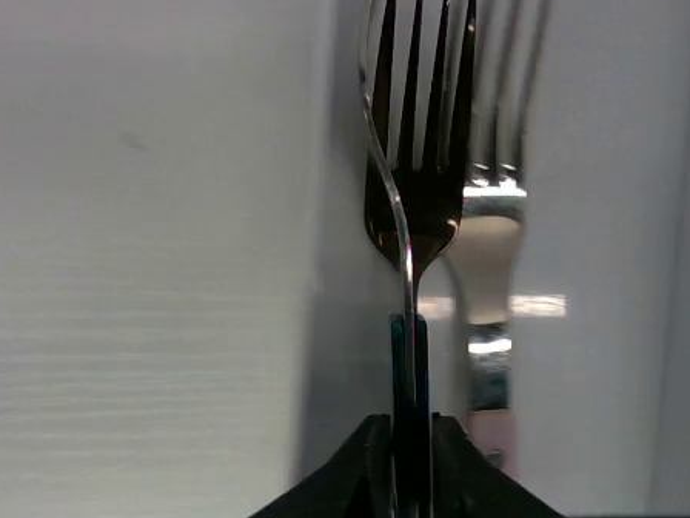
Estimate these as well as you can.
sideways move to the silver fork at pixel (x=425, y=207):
right: 0.4cm
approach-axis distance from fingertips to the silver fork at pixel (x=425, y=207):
4.0cm
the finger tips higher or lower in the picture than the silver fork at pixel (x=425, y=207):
lower
